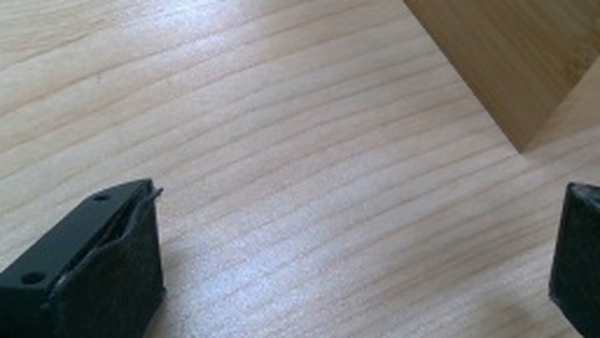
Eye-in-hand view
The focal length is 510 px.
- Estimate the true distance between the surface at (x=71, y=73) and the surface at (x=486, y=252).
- 10.8 centimetres
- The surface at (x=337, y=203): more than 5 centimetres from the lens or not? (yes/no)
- Yes
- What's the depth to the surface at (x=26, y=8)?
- 13.8 centimetres
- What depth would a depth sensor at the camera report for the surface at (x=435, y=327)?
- 10.0 centimetres
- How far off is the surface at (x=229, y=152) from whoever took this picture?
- 11.9 centimetres
